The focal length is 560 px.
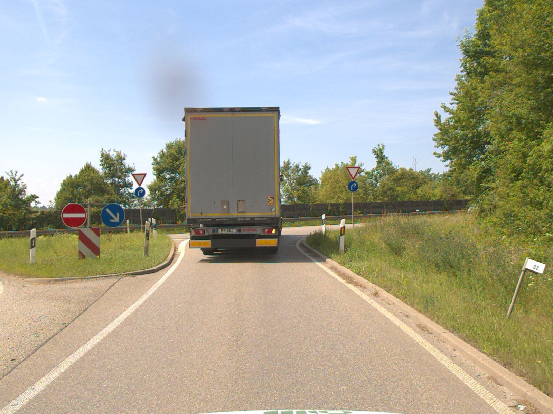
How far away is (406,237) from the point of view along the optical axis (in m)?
17.9

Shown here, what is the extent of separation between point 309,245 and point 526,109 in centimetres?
844

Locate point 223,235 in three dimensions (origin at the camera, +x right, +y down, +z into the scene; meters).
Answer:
(-1.46, 0.75, 15.22)

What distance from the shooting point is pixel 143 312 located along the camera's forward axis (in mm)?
8048

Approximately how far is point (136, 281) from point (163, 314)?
3645 mm

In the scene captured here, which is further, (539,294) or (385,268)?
(385,268)

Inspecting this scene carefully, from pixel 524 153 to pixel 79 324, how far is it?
48.9 ft

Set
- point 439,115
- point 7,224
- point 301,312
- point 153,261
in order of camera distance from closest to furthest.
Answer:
point 301,312 → point 153,261 → point 439,115 → point 7,224

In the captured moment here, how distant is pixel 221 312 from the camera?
7.87m

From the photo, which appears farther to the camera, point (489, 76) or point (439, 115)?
point (439, 115)

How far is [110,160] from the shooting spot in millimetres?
55817

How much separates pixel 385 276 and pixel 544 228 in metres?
6.34

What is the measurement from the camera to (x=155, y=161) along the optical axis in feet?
196

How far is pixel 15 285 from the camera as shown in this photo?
11.8 metres

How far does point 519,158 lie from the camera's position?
17639mm

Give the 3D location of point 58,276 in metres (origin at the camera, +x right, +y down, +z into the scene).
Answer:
(-4.61, 1.41, 11.83)

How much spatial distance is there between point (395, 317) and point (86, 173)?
5166 cm

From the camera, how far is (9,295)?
10.0 meters

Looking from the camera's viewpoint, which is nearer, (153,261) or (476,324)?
(476,324)

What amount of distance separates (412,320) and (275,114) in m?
10.7

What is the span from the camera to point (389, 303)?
8.54 m

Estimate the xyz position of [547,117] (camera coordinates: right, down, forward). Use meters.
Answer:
(7.97, -2.52, 16.36)

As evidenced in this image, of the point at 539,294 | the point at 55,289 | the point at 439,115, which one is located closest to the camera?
the point at 539,294
